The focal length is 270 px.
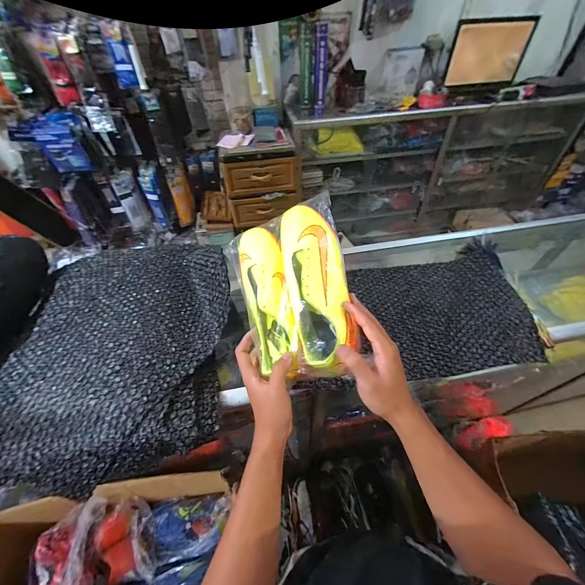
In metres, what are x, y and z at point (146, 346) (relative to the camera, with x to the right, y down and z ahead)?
(-0.273, 0.100, 0.508)

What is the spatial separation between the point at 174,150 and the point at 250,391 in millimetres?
1755

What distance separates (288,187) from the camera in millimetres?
1637

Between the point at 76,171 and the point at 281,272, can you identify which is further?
the point at 76,171

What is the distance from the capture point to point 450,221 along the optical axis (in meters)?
2.206

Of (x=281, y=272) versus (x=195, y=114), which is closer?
(x=281, y=272)

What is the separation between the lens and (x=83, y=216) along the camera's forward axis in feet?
5.700

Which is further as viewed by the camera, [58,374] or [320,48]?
[320,48]

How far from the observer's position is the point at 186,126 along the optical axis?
1661 mm

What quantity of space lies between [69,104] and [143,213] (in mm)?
654

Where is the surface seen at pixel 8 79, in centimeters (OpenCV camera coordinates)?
(-142.3, -106.5, 136.1)

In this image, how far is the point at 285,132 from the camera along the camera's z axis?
1.632 m

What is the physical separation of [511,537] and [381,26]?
6.994 feet

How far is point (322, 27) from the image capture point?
135.1 cm

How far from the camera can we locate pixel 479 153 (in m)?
1.932

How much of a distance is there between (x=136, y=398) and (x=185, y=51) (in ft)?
5.466

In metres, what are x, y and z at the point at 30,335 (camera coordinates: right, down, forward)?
(-0.513, 0.084, 0.533)

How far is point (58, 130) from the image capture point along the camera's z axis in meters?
1.450

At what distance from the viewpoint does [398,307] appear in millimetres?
638

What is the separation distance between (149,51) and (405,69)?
4.784 feet

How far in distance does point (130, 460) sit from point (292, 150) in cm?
158.0

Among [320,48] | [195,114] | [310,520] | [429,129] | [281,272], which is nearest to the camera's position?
[281,272]

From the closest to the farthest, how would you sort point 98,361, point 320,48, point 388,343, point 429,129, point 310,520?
point 388,343 < point 98,361 < point 310,520 < point 320,48 < point 429,129
